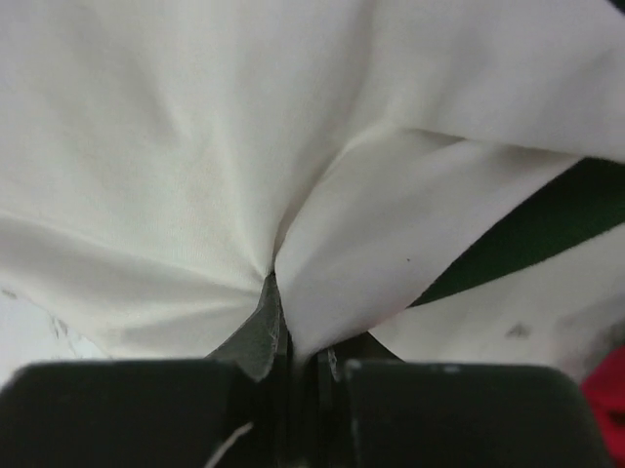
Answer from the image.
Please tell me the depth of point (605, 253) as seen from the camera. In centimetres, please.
14.1 centimetres.
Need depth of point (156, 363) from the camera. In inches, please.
1.3 inches.
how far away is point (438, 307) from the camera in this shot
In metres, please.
0.166 metres.
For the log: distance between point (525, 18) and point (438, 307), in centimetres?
11.0 centimetres.
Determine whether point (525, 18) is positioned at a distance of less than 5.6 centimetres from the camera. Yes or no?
No.
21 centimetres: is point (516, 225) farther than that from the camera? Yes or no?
No.
